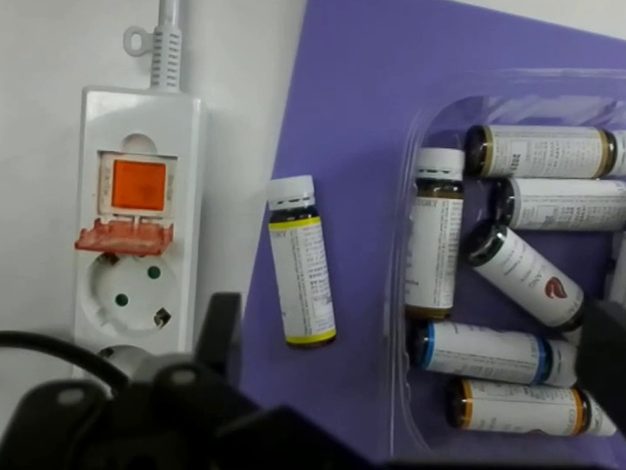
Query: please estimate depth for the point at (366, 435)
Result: I'd estimate 31.2 centimeters.
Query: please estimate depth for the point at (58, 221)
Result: I'd estimate 29.5 centimeters.
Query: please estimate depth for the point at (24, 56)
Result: I'd estimate 28.8 centimeters.
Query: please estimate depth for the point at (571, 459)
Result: I'd estimate 32.1 centimeters.
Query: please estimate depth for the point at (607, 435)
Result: I'd estimate 31.9 centimeters.
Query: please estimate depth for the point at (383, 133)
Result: I'd estimate 30.3 centimeters.
